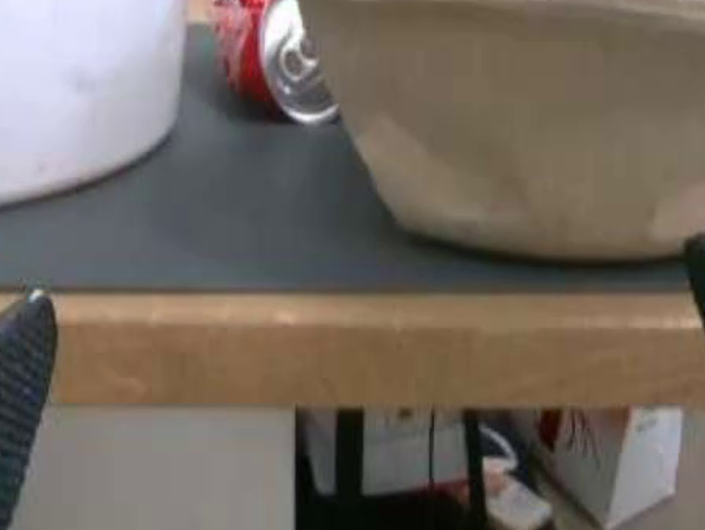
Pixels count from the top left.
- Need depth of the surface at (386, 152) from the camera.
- 237 mm.
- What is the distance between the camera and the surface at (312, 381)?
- 215 mm.
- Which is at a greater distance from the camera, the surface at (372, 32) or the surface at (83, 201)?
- The surface at (83, 201).
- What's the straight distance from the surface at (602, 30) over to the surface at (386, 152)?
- 71 mm.
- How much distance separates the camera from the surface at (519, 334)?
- 215 mm.
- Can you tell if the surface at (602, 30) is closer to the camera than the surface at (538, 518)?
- Yes.
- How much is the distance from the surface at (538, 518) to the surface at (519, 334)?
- 1099 mm.
